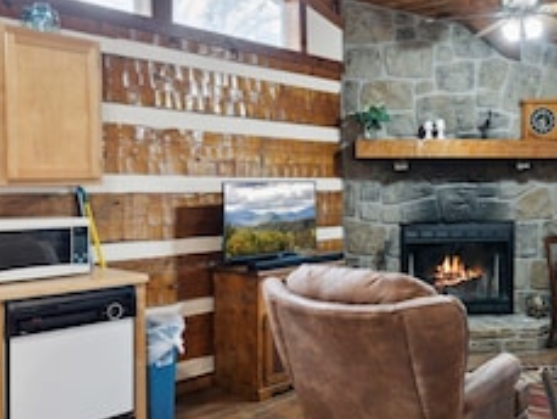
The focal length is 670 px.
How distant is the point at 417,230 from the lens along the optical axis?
18.5 ft

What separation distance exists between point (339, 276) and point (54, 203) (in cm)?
210

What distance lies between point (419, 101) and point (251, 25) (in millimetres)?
1609

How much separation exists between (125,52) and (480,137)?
3.00 m

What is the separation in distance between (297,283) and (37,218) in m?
1.84

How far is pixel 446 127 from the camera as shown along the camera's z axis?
5637 mm

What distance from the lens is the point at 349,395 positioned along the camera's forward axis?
2.64m

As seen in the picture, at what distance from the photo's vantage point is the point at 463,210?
5763 mm

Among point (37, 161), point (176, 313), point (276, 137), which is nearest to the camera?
point (37, 161)

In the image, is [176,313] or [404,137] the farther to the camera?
[404,137]

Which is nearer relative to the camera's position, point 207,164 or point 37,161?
point 37,161

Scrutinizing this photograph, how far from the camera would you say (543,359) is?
5.13 meters

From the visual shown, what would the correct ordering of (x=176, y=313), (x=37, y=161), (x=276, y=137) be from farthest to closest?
(x=276, y=137) > (x=176, y=313) > (x=37, y=161)

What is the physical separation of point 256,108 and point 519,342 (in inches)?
111

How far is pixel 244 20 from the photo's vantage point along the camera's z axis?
507 cm

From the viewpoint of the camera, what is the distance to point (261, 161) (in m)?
5.06

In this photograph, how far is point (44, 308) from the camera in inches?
132

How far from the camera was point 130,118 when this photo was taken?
4.33 metres

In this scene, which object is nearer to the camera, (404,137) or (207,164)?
(207,164)

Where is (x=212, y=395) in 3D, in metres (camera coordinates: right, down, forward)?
(-0.41, 1.24, 4.59)

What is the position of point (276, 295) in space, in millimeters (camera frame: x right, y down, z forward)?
(5, 349, 2751)

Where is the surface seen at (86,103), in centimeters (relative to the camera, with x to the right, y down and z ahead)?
(-102, -58, 380)

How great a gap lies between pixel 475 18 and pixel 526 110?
0.92m
